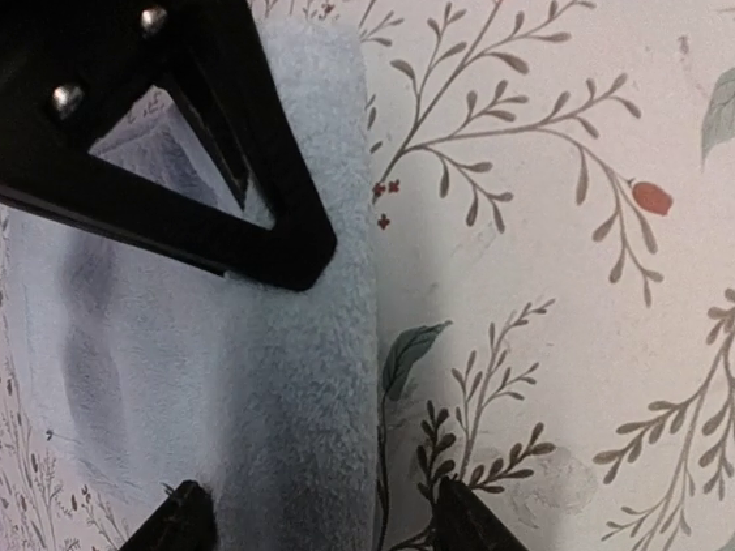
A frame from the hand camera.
<question>Gripper aimed at the light blue terry towel at (166, 372), within 3 cm? Write 1 for yes and 0 for no.</question>
<answer>0</answer>
<question>Measured only along the gripper's pointing direction, how far away from the fingertips is the light blue terry towel at (166, 372), in cm? Round it.</question>
<answer>7 cm</answer>
